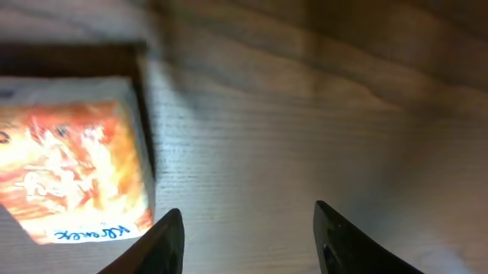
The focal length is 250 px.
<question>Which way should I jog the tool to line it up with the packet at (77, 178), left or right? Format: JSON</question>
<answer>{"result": "left"}</answer>
